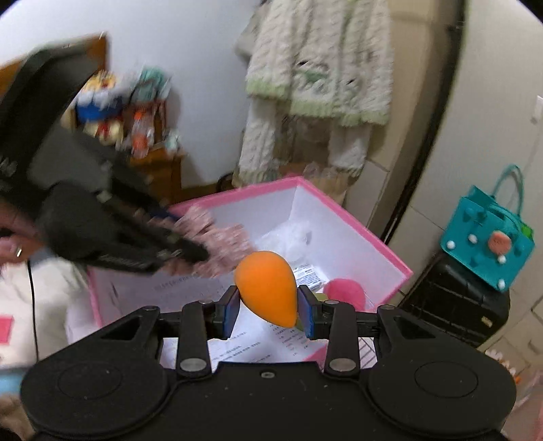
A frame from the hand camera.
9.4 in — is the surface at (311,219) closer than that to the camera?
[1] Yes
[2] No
[2] No
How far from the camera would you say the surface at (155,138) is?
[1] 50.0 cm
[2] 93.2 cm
[2] 93.2 cm
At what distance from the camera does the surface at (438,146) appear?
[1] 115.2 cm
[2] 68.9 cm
[2] 68.9 cm
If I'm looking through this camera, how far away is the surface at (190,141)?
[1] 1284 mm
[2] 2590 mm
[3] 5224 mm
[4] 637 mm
[1] 1284 mm
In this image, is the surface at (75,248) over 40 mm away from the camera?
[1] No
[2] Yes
[2] Yes
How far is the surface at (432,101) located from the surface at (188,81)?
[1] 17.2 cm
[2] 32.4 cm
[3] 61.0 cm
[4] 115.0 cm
[4] 115.0 cm
